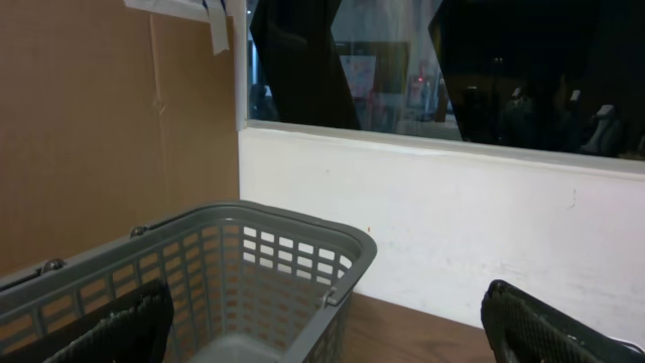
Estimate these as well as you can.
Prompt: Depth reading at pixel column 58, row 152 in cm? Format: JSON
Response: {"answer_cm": 44.1}

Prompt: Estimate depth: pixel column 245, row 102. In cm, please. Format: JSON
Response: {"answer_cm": 78.0}

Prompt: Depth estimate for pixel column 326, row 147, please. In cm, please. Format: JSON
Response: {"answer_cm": 71.8}

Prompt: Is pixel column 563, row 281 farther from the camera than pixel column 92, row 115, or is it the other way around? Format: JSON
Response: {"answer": "pixel column 563, row 281"}

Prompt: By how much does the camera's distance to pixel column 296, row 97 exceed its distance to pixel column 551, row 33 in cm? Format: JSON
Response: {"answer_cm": 21.1}

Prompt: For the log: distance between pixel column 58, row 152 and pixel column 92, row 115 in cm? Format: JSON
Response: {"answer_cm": 7.0}

